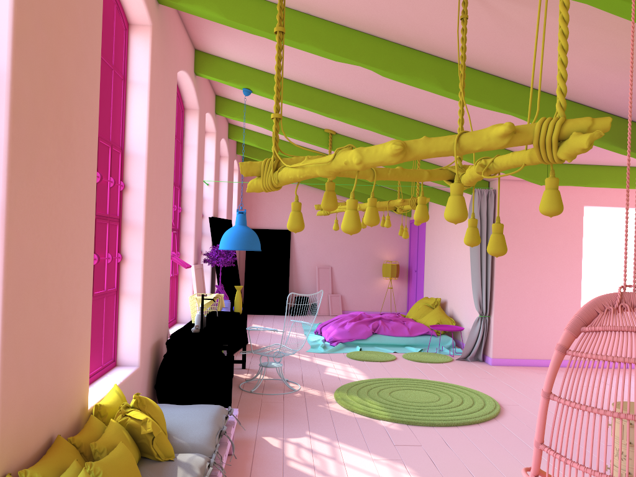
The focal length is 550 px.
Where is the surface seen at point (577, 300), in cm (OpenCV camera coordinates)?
(412, 88, 874)

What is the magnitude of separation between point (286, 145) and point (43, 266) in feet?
27.5

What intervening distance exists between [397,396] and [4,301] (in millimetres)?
4918

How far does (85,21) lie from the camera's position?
3.14m

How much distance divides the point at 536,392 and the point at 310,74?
4.86m

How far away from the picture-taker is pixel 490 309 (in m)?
8.77

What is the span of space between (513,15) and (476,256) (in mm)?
5368

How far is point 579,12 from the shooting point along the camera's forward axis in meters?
3.53

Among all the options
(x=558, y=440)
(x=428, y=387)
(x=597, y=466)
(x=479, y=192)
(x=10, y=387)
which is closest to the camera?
(x=597, y=466)

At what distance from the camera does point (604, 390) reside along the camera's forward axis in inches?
88.2

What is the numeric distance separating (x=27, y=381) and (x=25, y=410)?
0.44ft

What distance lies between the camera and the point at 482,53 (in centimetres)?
452

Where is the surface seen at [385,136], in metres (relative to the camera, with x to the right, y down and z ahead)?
(1.00, -1.60, 8.16)

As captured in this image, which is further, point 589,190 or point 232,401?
point 589,190

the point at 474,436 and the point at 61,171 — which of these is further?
the point at 474,436

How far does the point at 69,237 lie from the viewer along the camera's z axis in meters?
3.01

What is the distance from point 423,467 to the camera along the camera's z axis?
4479 mm

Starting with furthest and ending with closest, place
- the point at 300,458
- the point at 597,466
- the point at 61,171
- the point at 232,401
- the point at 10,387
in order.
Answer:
the point at 232,401
the point at 300,458
the point at 61,171
the point at 10,387
the point at 597,466

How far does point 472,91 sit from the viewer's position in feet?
15.9

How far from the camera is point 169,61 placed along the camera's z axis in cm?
535

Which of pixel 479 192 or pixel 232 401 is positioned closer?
pixel 232 401

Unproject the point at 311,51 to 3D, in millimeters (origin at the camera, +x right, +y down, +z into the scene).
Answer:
(-58, -1708, 4860)

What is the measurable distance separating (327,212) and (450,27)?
4.74m
